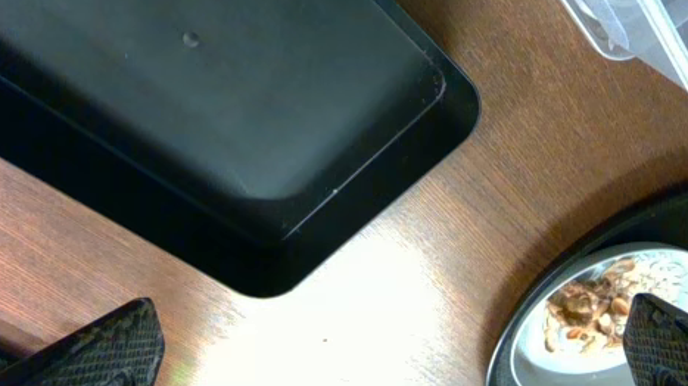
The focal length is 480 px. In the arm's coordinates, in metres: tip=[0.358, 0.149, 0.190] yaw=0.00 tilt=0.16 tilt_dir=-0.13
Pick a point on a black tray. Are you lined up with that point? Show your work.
Black tray: at (178, 58)
Where the gripper would land: (342, 51)
Error right in the picture: about -0.091 m
Error up in the picture: about -0.001 m
Picture right, in the arm's axes = (cos(yaw), sin(yaw)) = (cos(0.00), sin(0.00)) = (1.000, 0.000)
Picture up, in the arm's axes = (-sin(yaw), cos(yaw)) = (0.000, 1.000)
Move = error right * picture right + error up * picture up = -0.091 * (1.000, 0.000) + (-0.001) * (0.000, 1.000) = (-0.091, -0.001) m
Target = tip + move = (0.358, 0.149) + (-0.091, -0.001) = (0.267, 0.148) m
Distance to move = sqrt((-0.091)^2 + (-0.001)^2) = 0.091 m
Lined up (within 0.02 m)? 0.091 >= 0.02, so no
